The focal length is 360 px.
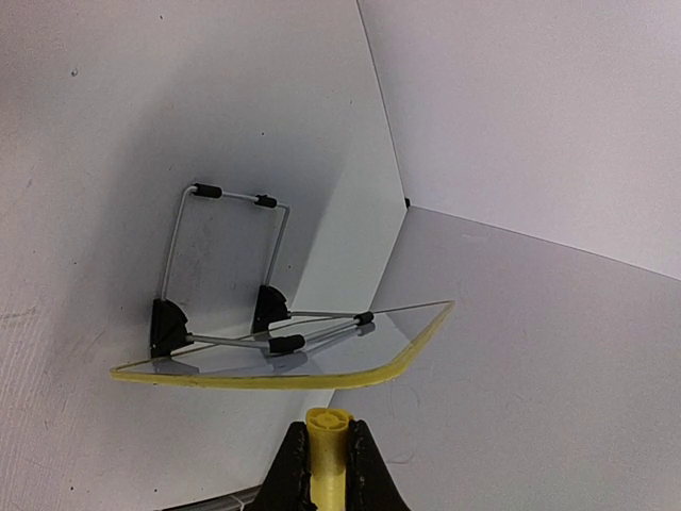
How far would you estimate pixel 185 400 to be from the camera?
13.34 inches

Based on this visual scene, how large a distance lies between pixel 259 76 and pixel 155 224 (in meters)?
0.172

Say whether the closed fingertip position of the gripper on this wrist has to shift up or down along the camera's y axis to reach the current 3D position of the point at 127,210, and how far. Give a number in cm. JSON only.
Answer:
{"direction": "up", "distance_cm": 8.0}

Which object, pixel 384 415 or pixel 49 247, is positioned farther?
pixel 384 415

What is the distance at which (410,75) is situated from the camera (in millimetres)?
580

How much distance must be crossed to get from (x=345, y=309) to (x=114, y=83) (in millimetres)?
584

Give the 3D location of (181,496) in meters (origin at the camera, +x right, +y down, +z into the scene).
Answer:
(-0.190, 0.313, 0.357)

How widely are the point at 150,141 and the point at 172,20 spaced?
3.69 inches

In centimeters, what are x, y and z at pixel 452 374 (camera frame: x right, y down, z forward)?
(27.7, 28.6, 76.3)

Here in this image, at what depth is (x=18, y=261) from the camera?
16.4 centimetres

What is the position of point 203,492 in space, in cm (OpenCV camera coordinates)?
(-17.5, 33.4, 39.9)

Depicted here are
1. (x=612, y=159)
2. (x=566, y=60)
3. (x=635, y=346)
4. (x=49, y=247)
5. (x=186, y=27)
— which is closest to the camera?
(x=49, y=247)

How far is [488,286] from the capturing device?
83.4cm

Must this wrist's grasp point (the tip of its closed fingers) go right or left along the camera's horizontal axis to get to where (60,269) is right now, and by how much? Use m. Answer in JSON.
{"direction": "left", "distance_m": 0.179}

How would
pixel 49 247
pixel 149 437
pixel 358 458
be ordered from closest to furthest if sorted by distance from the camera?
pixel 358 458
pixel 49 247
pixel 149 437

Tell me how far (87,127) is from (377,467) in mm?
239

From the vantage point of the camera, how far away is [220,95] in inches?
11.19

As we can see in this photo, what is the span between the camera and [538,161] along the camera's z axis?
0.621 meters

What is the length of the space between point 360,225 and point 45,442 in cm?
57.1

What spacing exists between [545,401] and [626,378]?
22.7cm

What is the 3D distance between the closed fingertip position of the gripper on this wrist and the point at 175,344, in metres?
0.219

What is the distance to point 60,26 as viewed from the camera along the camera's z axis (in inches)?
5.67

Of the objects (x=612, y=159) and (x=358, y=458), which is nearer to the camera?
(x=358, y=458)

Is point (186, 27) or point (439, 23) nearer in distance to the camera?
point (186, 27)

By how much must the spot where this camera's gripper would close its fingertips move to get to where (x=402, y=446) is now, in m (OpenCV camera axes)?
(0.159, 0.389, 0.623)

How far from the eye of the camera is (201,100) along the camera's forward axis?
267mm

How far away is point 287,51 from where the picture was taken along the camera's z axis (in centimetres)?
34.4
